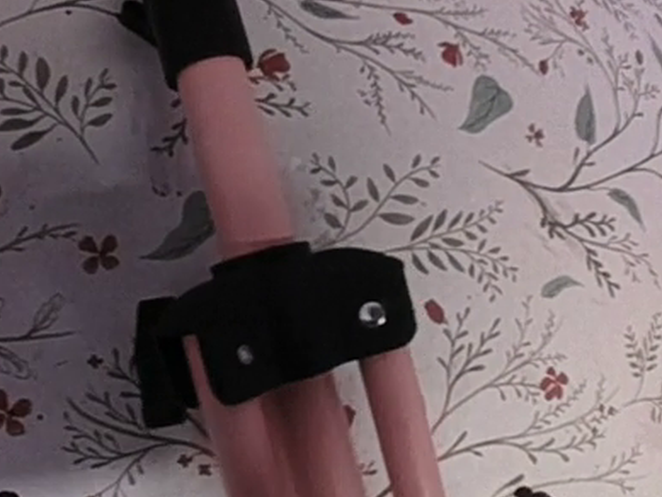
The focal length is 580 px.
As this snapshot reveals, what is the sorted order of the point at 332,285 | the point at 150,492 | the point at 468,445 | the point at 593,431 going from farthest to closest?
the point at 593,431, the point at 468,445, the point at 150,492, the point at 332,285

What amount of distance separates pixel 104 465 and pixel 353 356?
0.082m

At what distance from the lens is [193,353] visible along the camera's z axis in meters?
0.123

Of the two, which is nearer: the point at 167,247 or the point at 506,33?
the point at 167,247

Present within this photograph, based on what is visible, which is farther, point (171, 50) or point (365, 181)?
point (365, 181)

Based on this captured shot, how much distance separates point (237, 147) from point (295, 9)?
91 millimetres

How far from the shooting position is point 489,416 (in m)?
0.200

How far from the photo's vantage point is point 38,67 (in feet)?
0.534

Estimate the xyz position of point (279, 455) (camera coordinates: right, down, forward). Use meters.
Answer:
(-0.011, 0.048, 0.128)

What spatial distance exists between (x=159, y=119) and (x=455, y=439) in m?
0.147

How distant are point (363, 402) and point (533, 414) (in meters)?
0.073

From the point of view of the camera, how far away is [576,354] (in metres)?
0.221

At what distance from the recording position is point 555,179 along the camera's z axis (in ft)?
0.766

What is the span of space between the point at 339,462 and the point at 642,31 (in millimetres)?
294

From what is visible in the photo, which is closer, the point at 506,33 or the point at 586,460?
the point at 586,460

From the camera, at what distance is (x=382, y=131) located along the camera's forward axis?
20.5 cm

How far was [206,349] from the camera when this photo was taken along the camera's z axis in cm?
12.0

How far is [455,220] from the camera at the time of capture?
0.209m

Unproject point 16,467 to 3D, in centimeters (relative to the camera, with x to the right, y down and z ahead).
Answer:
(-8.8, 6.3, 14.0)

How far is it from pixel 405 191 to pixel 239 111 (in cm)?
8.1

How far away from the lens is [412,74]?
215 millimetres

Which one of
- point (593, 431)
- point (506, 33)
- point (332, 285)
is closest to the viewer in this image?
point (332, 285)

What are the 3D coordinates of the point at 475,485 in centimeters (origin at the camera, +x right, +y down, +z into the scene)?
(5.3, 8.4, 19.3)
